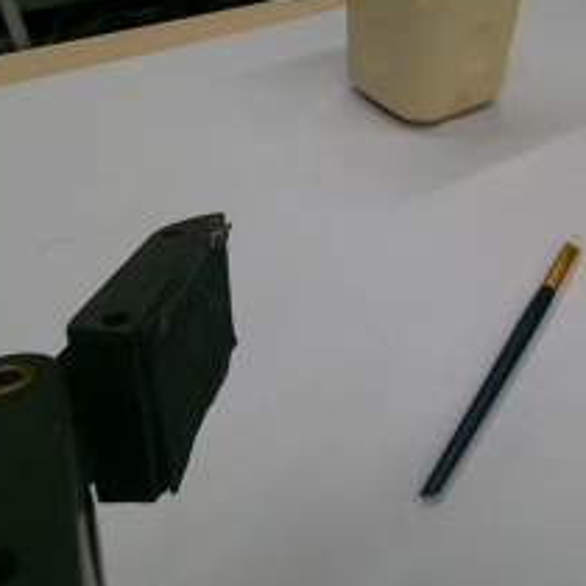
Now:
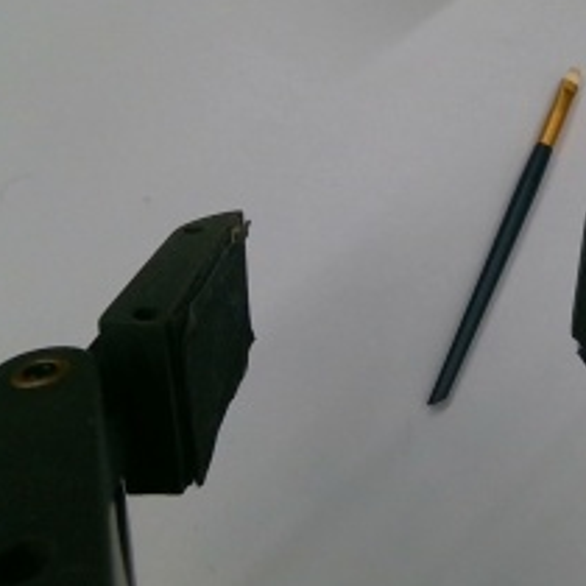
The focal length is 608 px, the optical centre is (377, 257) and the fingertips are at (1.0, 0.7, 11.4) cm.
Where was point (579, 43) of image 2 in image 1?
[581, 220]
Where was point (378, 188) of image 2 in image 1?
[391, 300]
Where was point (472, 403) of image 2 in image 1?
[467, 501]
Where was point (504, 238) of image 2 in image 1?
[508, 355]
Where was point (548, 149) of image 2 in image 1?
[551, 291]
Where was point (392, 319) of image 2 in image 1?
[392, 411]
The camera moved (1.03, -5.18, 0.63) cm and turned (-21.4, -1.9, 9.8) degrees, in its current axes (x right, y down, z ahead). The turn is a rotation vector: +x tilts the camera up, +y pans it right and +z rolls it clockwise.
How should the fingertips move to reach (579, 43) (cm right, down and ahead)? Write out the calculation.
Match in image 1: (581, 220)
Lens distortion: small
Corrected for the turn = (581, 220) rotated by (21.4, 1.9, -9.8) degrees = (597, -69)
Disparity in y = -69 - 43 = -112 px
Pixels from centre = -69 - 257 = -326 px
Depth = (focal length * move down - pixels from centre * move ahead) / disparity = (608 * (-5.18) - (-326) * 0.63) / (-112) = (-3149.44 - (-205.38)) / (-112) = -2944.06 / (-112) = 26.3 cm
Right of the camera = (x - centre x) * depth / focal length = (579 - 377) * 26.3 / 608 = 8.7 cm
Down from the camera = (y - centre y) * depth / focal length = (43 - 257) * 26.3 / 608 = -9.3 cm
Offset = (right, down, depth) - fingertips = (8.7, -9.3, 26.3) - (1.0, 0.7, 11.4) = (7.7, -10.0, 14.9) cm
If I closed now, would that point be between the fingertips? no
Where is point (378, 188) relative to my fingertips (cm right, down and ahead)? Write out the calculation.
Match in image 1: (391, 300)
Lens distortion: small
Corrected for the turn = (391, 300) rotated by (21.4, 1.9, -9.8) degrees = (400, 63)
Disparity in y = 63 - 188 = -125 px
Pixels from centre = 63 - 257 = -194 px
Depth = (focal length * move down - pixels from centre * move ahead) / disparity = (608 * (-5.18) - (-194) * 0.63) / (-125) = (-3149.44 - (-122.22)) / (-125) = -3027.22 / (-125) = 24.2 cm
Right of the camera = (x - centre x) * depth / focal length = (378 - 377) * 24.2 / 608 = 0.0 cm
Down from the camera = (y - centre y) * depth / focal length = (188 - 257) * 24.2 / 608 = -2.7 cm
Offset = (right, down, depth) - fingertips = (0.0, -2.7, 24.2) - (1.0, 0.7, 11.4) = (-1.0, -3.4, 12.8) cm
If I closed now, would that point be between the fingertips? no
